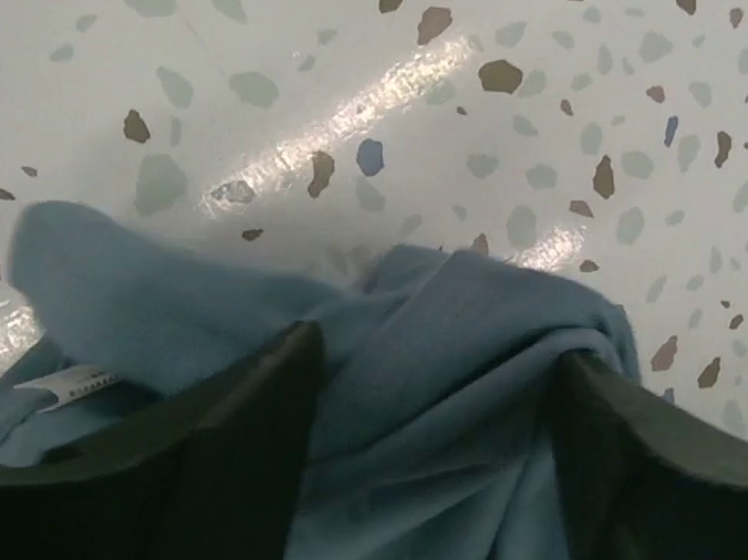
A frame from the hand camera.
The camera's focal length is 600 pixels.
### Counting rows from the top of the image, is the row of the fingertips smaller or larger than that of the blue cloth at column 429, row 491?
smaller

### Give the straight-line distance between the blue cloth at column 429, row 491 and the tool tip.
around 1.5 inches

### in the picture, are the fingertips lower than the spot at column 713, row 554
no

